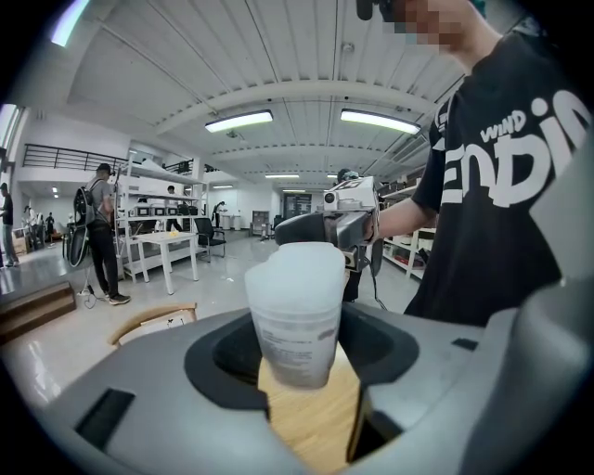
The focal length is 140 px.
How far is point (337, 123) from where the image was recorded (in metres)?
2.215

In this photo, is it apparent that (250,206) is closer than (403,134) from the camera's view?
No

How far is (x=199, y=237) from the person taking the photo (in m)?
2.784

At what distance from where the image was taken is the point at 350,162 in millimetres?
4037

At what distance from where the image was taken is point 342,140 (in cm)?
280.0

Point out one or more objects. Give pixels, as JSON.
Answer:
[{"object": "cotton swab container", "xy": [297, 321]}]

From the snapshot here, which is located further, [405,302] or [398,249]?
[398,249]

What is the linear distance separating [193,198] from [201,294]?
2365mm

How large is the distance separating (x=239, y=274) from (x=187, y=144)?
3.461m

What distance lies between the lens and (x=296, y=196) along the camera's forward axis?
567.6cm

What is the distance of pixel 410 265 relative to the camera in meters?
2.555

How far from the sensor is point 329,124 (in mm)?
2277

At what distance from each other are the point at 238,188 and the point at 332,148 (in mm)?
4079

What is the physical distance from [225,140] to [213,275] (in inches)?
124.21

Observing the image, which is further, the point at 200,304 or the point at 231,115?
the point at 231,115

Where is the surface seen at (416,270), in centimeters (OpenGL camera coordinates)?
(248.2, -70.5, -244.0)

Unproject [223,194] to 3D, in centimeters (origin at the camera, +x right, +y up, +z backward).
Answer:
(-323.2, 183.0, -538.2)

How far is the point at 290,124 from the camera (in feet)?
7.720
